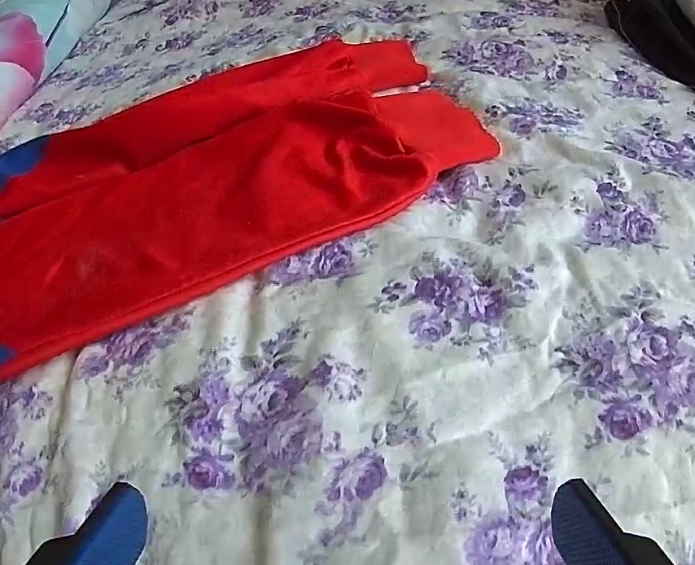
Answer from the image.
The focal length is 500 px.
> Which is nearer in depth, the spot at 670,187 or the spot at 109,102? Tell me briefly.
the spot at 670,187
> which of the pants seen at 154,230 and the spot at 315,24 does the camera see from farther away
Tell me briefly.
The farther one is the spot at 315,24.
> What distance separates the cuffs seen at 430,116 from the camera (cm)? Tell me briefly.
I'd say 29.1 cm.
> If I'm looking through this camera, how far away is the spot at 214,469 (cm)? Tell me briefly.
The spot at 214,469 sits about 17.8 cm away.
